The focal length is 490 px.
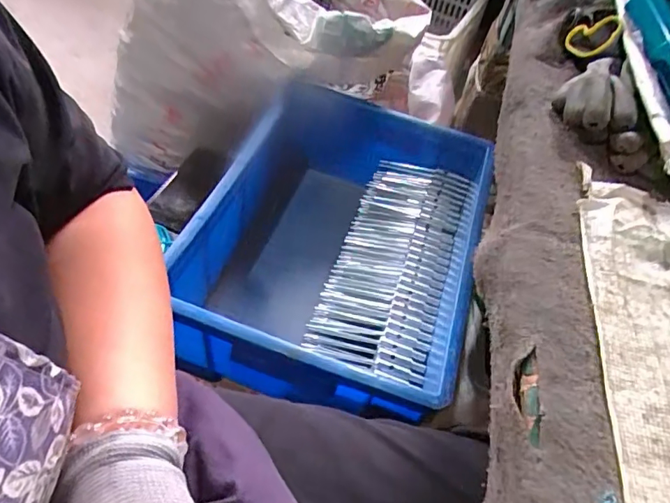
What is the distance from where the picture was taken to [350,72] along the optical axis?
691 mm

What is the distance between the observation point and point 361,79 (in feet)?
2.35

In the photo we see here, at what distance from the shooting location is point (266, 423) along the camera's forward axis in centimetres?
36.0

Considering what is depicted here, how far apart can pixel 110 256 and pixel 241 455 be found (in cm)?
14.9

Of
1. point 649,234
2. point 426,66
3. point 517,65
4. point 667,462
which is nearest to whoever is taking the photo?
point 667,462

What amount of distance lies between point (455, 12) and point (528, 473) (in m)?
1.61

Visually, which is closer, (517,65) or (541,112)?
(541,112)

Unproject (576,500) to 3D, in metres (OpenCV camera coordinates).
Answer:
(0.108, 0.111, 0.219)

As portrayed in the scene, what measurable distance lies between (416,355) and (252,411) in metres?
0.20

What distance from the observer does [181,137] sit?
0.85 metres

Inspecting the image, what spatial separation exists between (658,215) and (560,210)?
0.260 ft

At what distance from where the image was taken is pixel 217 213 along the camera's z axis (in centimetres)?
55.0

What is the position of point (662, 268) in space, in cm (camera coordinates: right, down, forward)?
(21.5, 1.1, 32.3)

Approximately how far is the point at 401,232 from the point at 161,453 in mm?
471

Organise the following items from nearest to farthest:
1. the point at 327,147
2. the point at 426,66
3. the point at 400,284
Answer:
the point at 400,284 < the point at 327,147 < the point at 426,66

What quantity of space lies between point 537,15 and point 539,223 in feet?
1.06

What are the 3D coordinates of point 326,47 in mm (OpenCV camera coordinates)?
(-12, -292, 702)

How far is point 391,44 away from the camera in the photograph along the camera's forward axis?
2.266 ft

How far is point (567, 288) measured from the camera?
29.7cm

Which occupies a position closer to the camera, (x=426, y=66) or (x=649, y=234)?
(x=649, y=234)

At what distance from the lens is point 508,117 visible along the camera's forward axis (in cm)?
43.5

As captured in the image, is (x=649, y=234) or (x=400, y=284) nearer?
(x=649, y=234)

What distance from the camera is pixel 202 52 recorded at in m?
0.65
